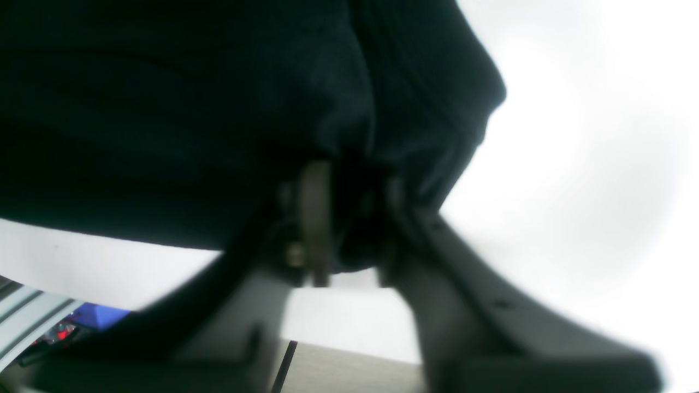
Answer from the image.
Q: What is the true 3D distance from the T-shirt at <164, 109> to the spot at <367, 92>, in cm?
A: 8.4 cm
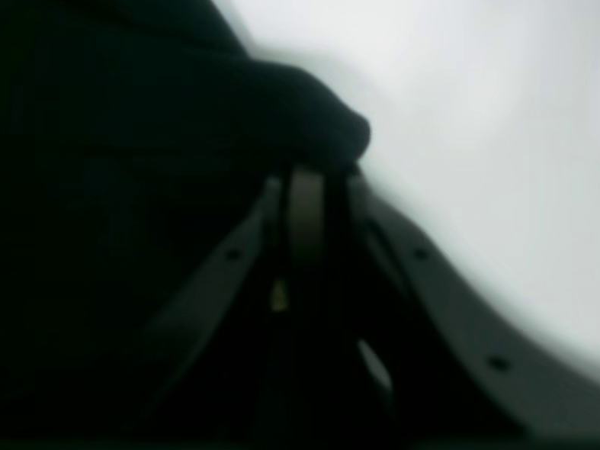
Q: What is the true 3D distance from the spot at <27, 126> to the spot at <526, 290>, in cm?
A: 18.9 cm
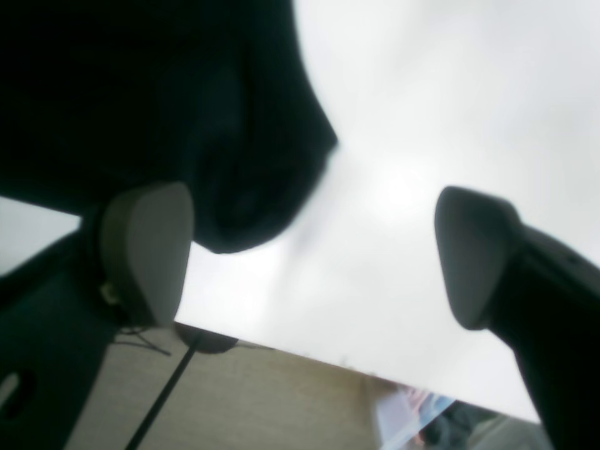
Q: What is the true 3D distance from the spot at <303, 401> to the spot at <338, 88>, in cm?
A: 113.6 cm
